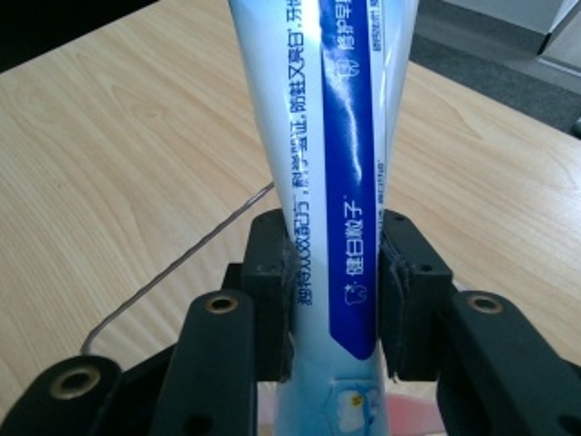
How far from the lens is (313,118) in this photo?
0.081 m

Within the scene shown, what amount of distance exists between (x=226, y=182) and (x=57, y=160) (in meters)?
0.139

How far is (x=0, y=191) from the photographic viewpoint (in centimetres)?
29.2

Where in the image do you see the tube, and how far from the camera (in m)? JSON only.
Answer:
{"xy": [336, 182], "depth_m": 0.082}

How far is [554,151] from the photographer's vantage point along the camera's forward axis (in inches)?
11.08

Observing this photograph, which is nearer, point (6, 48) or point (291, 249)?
point (291, 249)

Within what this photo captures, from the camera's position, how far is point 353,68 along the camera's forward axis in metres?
0.079

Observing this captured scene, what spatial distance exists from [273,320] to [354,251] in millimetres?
22

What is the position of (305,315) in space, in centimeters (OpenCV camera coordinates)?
(0.3, 2.1, 8.4)

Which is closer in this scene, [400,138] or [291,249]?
[291,249]

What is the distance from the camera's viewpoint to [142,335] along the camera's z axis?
222 millimetres

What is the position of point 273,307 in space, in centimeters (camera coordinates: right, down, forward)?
(-0.3, 1.7, 7.5)

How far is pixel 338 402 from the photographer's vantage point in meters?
0.083

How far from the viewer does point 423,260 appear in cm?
7.8

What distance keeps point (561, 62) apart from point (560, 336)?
1.420 m

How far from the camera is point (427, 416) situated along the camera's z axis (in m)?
0.186

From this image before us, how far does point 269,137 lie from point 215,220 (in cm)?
18.5

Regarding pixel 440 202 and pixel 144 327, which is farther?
pixel 440 202
